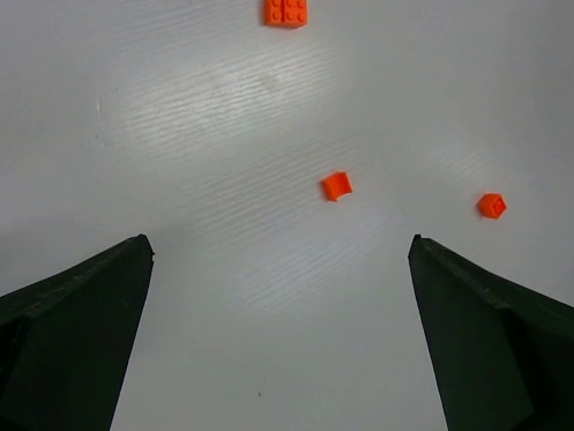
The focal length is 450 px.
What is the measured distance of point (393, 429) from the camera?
0.37 meters

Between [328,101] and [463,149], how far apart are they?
0.14m

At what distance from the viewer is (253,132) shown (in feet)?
0.93

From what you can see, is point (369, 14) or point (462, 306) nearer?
point (462, 306)

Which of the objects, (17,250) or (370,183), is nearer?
(17,250)

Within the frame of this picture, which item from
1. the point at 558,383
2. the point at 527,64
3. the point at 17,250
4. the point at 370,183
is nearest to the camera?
the point at 558,383

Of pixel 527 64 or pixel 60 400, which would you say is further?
pixel 527 64

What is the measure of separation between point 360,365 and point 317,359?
0.04 metres

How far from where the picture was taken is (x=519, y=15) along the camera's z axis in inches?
15.12

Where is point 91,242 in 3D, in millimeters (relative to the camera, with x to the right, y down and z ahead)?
(-106, 14, 249)

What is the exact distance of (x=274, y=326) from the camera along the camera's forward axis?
12.13 inches

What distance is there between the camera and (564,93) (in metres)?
0.43

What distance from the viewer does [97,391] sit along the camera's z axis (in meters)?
0.11

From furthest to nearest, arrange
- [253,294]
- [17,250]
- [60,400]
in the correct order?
[253,294]
[17,250]
[60,400]

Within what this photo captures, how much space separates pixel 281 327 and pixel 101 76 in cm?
19.1

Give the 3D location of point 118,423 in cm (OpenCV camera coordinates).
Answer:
(-9.7, 12.0, 26.8)

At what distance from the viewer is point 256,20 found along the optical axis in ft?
0.90

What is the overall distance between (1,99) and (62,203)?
0.06 meters

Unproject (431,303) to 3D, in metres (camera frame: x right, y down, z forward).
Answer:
(0.041, 0.025, 0.129)

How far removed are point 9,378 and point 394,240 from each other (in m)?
0.30

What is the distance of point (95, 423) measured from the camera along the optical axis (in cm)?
11.3

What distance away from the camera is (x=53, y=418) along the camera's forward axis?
9.5cm

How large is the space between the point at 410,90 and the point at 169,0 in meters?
0.18
